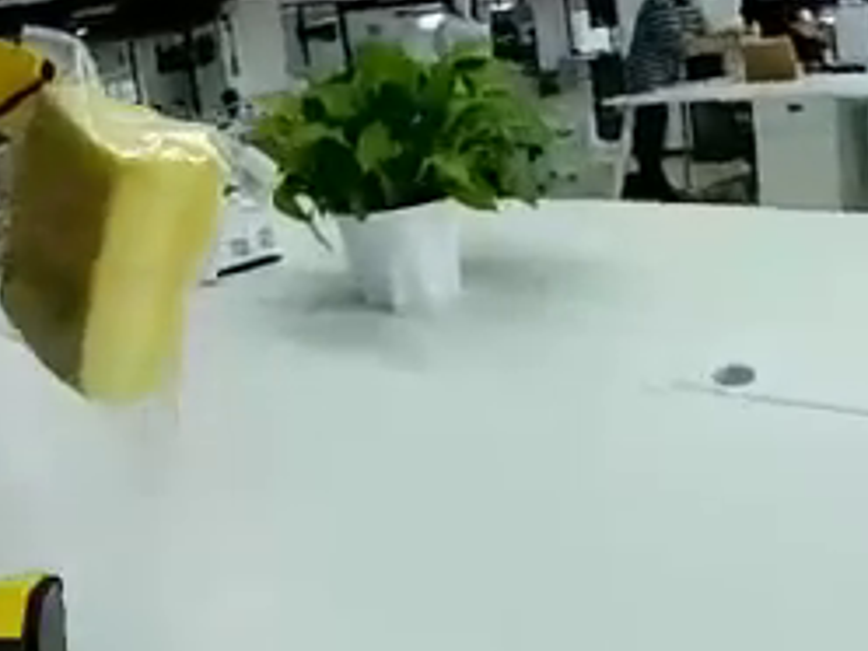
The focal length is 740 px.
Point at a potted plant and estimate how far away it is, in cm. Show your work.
Position in the image: (400, 141)
Edge pixels: (339, 223), (500, 67)
Size in pixels = √((500 − 339)² + (223 − 67)²) = 224 px
Actual size ≈ 26.8 cm
Distance from the camera = focal length × actual size / size in pixels = 740 × 26.8 / 224 = 88.5 cm
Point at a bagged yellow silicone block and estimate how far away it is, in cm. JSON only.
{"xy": [120, 187], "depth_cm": 18.2}
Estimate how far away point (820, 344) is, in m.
0.640
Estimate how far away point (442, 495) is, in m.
0.503
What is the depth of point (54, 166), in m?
0.194
